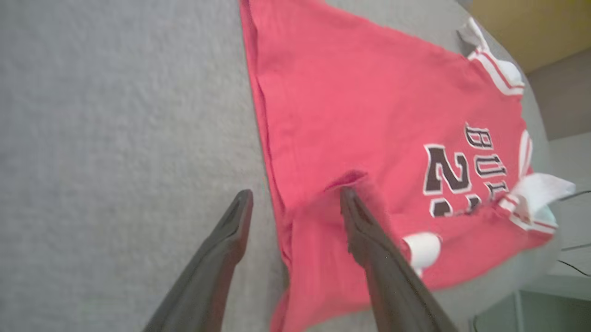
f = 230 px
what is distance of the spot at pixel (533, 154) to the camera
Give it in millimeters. 394 mm.
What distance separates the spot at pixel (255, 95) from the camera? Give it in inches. 5.1 in.
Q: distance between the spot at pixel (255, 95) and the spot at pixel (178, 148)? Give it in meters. 0.051 m.
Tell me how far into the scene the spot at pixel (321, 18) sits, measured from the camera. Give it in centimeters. 15.7 cm.
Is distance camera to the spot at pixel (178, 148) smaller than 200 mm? Yes.
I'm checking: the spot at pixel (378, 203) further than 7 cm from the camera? Yes.
